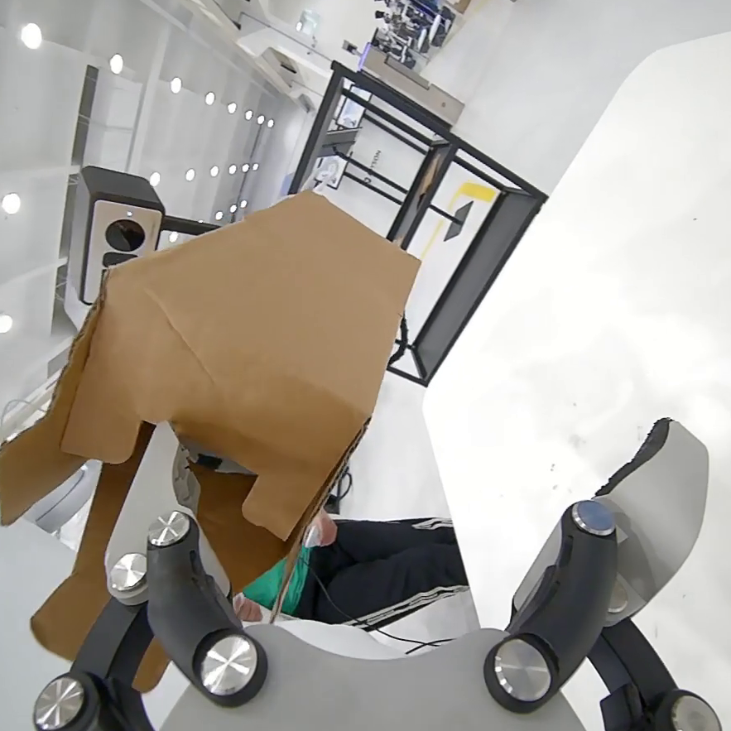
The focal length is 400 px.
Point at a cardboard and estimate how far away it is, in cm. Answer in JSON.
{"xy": [177, 347], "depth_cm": 13.9}
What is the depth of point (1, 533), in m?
0.354
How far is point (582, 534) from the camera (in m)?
0.075
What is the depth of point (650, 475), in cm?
8.3
